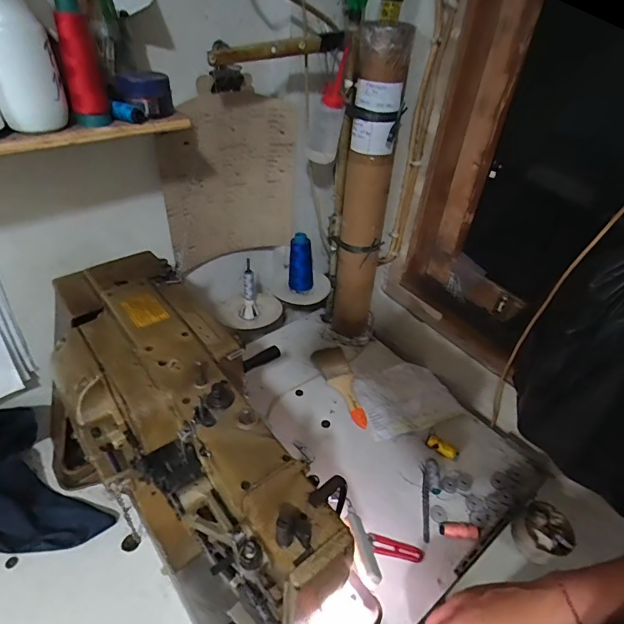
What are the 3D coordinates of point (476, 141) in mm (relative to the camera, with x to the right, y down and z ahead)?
(287, -297, 740)

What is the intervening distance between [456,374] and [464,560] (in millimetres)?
350

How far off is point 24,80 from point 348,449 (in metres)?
0.687

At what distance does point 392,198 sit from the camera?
0.855 metres

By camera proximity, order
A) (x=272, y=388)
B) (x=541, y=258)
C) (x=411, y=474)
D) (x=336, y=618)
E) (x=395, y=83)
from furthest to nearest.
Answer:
(x=541, y=258)
(x=272, y=388)
(x=411, y=474)
(x=395, y=83)
(x=336, y=618)

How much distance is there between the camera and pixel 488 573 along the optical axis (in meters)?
0.938

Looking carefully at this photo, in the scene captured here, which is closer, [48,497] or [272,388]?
[48,497]

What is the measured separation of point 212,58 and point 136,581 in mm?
705

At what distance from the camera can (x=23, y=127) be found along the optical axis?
17.13 inches

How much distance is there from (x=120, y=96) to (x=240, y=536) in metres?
0.489

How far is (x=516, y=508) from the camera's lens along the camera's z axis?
70.8 cm

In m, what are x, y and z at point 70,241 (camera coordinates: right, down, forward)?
(-0.376, -0.109, 0.667)

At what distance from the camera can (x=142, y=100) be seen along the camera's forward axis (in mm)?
501

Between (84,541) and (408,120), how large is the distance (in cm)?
80.5

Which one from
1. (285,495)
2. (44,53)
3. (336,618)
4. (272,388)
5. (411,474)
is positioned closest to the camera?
(285,495)

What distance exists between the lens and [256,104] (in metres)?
0.697

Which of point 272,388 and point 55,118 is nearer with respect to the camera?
point 55,118

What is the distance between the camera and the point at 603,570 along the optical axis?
410 millimetres

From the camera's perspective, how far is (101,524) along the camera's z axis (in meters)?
0.635

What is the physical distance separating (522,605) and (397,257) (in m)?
0.623

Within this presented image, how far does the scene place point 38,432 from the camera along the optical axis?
2.430 feet

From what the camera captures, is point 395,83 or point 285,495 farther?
point 395,83

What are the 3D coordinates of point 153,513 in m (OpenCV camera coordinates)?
(-0.205, 0.262, 0.559)
